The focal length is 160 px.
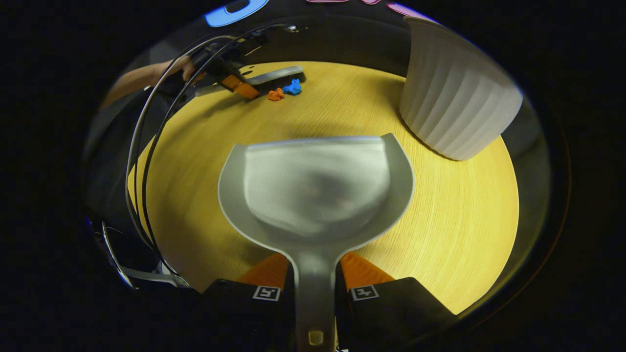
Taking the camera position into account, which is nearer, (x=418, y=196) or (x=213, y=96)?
(x=418, y=196)

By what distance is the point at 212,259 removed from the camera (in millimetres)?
146

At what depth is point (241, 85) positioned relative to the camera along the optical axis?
0.767ft

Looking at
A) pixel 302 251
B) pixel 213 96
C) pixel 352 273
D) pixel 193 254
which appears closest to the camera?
pixel 352 273

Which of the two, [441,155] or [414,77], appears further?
[441,155]

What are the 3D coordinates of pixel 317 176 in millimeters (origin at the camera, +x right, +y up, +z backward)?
(4, 4, -173)

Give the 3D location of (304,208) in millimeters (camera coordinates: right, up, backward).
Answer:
(-9, -33, -161)

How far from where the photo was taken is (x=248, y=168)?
0.604 ft

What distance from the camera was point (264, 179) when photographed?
178 mm

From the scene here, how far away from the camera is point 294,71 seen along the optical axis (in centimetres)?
27.6

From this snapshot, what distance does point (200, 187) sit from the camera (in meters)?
0.198

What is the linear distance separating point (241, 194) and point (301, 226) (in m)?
0.080

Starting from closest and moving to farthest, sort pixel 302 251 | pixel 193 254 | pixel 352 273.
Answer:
pixel 352 273
pixel 302 251
pixel 193 254

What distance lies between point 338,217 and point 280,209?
62 millimetres

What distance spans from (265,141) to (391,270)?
0.259 m

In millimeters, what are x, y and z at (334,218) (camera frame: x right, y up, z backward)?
(20, -44, -152)

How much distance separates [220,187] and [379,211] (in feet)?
0.537

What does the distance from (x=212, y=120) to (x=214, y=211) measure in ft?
0.830

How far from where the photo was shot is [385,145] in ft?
0.571

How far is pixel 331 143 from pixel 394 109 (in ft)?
0.586

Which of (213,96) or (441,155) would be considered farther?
(213,96)

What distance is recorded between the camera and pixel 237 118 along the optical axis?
0.268 meters

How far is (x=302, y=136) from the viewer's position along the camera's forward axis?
0.224 meters
